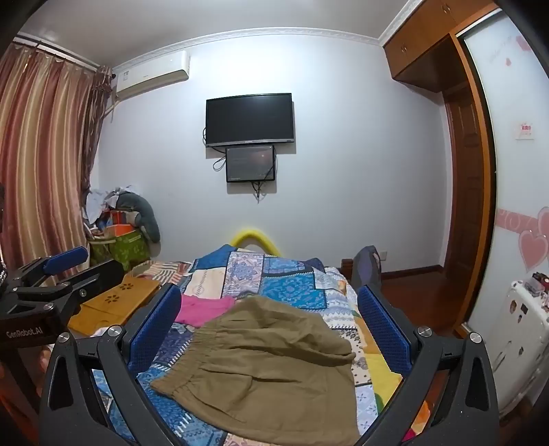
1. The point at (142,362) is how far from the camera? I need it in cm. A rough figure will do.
7 centimeters.
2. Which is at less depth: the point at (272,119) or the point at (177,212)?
The point at (272,119).
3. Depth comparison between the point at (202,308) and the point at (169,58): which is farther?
The point at (169,58).
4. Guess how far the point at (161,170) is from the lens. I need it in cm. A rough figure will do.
171 centimeters.
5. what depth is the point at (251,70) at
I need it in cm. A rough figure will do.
150 centimeters.
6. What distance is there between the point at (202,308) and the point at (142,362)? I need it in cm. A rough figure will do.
73 centimeters.
